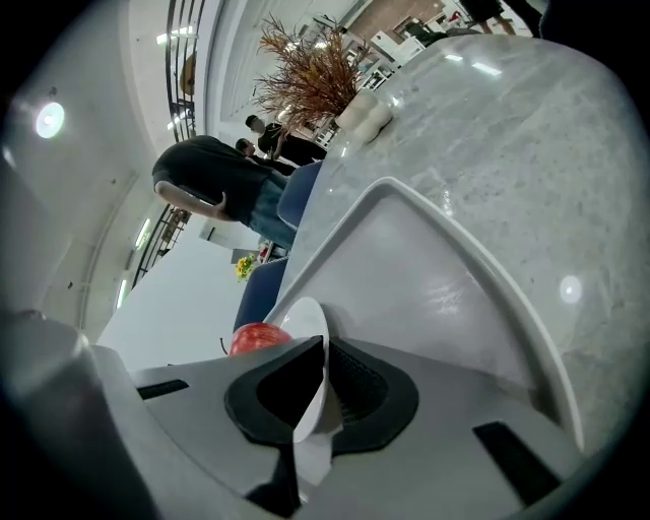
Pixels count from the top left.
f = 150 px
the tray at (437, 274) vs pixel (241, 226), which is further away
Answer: Pixel (241, 226) sits farther back.
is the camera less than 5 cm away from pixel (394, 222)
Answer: nope
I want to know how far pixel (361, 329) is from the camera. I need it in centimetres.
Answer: I'd estimate 11.6 cm.
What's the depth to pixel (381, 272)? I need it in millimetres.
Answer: It's 118 mm away.
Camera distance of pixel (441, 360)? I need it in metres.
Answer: 0.061 m from the camera.
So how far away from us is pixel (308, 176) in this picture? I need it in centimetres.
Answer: Roughly 57.3 cm from the viewpoint.
